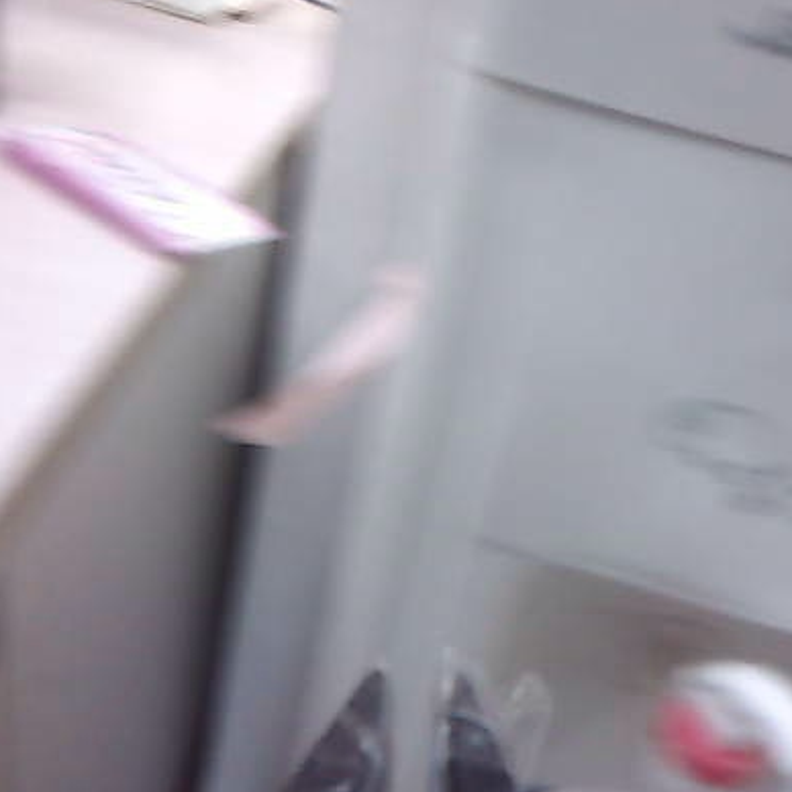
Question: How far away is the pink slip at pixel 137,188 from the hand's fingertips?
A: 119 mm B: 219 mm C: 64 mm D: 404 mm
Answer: D

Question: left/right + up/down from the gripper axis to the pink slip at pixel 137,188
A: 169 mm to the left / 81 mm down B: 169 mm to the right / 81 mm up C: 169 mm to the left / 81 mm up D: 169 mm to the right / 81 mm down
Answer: A

